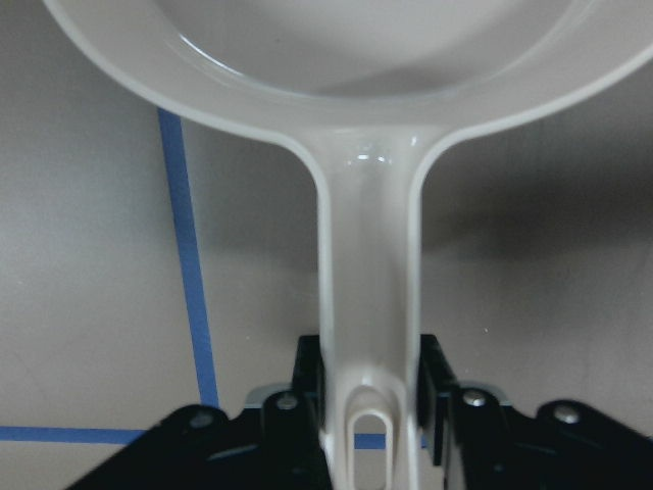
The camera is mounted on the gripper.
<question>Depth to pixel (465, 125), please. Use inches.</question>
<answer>It's about 5.6 inches away.</answer>
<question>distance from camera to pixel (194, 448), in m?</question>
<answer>The camera is 0.096 meters from pixel (194, 448).</answer>
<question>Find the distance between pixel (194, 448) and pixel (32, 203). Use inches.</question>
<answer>7.3 inches</answer>
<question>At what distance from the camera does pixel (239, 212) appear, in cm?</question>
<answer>Maybe 22.0 centimeters.</answer>
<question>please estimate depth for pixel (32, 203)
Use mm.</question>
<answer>Its depth is about 226 millimeters.</answer>
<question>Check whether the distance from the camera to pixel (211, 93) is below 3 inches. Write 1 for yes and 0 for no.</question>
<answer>0</answer>
